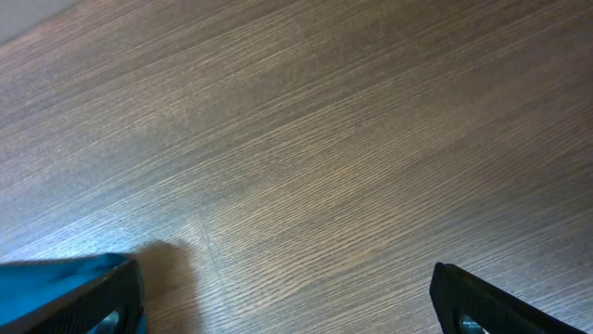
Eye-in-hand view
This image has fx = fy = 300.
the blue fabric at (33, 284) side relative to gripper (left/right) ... left
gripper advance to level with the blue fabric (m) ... 0.135
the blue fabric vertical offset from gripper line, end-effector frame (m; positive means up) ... -0.147
